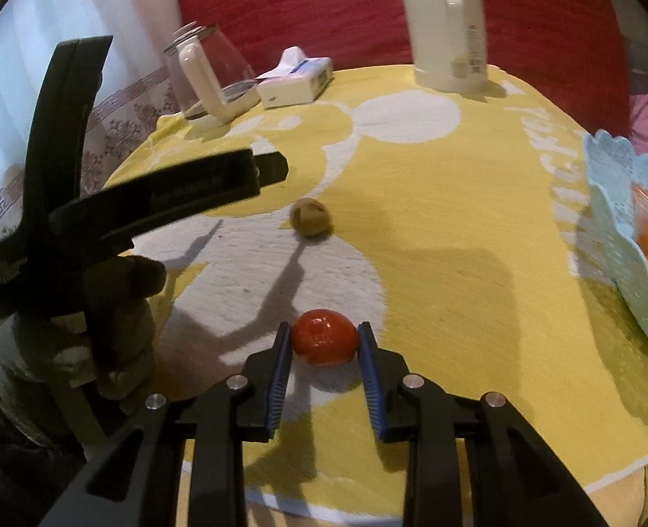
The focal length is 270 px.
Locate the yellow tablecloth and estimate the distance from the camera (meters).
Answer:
(458, 247), 0.159 meters

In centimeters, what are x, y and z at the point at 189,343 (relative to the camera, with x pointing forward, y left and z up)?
(15.9, 8.8, -5.3)

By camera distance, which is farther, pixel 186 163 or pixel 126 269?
pixel 126 269

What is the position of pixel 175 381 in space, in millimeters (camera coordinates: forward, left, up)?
(143, 93, -74)

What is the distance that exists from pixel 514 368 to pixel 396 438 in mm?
87

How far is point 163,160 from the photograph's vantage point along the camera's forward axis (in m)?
0.37

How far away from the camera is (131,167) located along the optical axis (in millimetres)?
398

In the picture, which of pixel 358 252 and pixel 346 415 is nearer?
pixel 346 415

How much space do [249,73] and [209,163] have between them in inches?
17.47

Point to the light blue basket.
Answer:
(614, 219)

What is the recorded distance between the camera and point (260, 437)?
6.3 centimetres

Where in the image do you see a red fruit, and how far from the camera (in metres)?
[322,343], 0.109 metres

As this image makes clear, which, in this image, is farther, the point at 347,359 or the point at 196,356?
the point at 196,356

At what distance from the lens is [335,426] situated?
4.40 inches

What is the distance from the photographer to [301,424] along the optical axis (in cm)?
11.5

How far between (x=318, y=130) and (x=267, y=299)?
0.22 metres

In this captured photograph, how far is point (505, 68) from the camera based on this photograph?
21.77 inches

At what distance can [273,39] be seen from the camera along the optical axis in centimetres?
69.6

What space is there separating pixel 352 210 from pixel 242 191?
0.384ft

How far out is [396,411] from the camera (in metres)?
0.07
